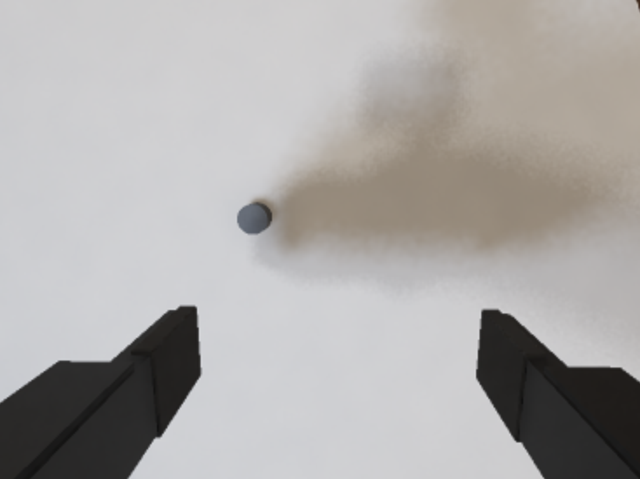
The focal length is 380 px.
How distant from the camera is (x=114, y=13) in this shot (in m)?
0.215

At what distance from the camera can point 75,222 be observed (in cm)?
23.8

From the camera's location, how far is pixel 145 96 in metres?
0.222

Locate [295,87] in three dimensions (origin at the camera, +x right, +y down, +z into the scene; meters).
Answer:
(-0.014, -0.088, 0.215)

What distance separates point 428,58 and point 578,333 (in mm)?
191

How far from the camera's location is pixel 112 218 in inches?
9.28

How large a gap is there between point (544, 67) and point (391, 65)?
8.6 cm

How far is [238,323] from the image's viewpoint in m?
0.242

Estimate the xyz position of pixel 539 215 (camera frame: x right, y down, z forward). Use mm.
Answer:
(131, -15, 218)

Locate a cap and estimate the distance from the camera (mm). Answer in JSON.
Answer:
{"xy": [253, 218], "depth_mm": 215}

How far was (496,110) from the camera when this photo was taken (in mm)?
209

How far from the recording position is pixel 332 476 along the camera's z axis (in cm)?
25.7

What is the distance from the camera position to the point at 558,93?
0.205 metres

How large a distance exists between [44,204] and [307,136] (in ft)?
0.545
